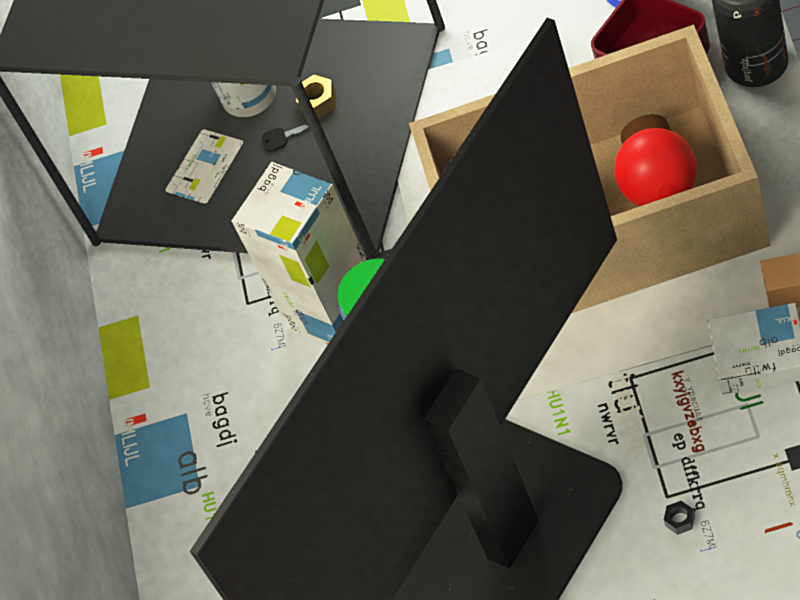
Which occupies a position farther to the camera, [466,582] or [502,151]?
[466,582]

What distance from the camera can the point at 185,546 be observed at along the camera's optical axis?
2308mm

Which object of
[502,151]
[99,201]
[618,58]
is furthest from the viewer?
[99,201]

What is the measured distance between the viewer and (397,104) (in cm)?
252.8

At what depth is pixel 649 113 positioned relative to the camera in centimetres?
242.5

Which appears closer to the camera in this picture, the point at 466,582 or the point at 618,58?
the point at 466,582

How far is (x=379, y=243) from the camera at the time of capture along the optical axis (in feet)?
8.004

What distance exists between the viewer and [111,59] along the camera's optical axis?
2.245 meters

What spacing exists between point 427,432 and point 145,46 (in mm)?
501

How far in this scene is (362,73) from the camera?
256.2cm

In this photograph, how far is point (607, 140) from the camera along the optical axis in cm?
244.1

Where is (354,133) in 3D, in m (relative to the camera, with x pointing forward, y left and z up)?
(2.521, 0.049, 0.178)

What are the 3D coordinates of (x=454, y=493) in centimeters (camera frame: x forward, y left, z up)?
(210.1, -4.9, -17.3)

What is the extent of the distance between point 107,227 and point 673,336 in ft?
2.084

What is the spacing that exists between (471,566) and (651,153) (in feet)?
1.424

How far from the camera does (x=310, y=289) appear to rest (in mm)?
2291

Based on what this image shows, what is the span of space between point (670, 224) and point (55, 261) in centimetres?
61.7
